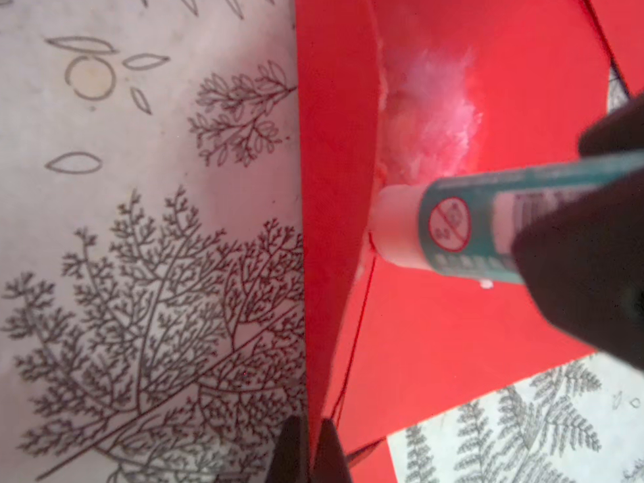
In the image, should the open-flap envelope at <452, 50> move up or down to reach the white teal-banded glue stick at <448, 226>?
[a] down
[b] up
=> a
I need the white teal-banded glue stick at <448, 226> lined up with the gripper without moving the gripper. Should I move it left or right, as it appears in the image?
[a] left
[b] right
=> a
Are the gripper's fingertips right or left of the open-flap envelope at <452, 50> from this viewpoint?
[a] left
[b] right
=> a
